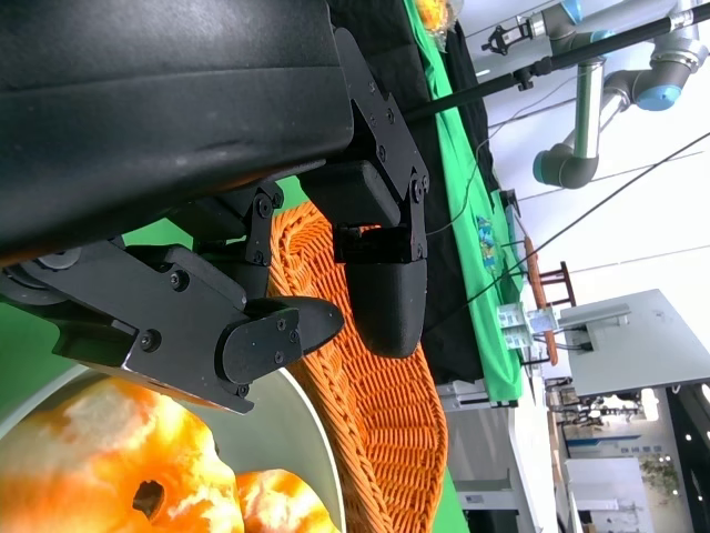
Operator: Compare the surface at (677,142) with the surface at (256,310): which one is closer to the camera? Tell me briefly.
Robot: It's the surface at (256,310).
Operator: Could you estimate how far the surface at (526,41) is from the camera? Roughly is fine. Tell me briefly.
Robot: It's about 126 cm away.
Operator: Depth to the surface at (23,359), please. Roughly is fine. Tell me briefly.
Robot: 20 cm, roughly.
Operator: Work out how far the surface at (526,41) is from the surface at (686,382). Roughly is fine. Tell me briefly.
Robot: 103 cm
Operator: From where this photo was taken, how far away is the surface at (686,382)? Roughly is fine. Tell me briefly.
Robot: 109 cm from the camera.
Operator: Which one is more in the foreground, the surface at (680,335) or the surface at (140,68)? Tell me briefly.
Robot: The surface at (140,68), it seems.
